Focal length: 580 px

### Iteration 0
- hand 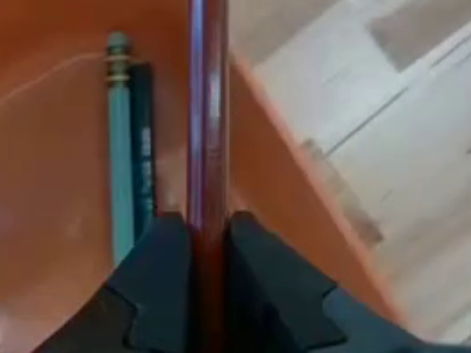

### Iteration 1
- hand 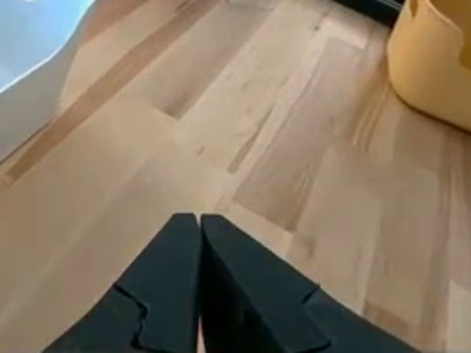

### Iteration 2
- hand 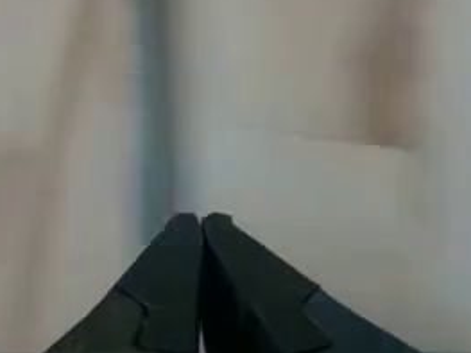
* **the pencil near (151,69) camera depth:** 146 mm
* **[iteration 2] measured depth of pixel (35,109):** 143 mm
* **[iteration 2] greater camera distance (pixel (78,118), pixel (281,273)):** pixel (78,118)
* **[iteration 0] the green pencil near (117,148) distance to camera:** 186 mm
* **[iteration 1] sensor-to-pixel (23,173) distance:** 279 mm
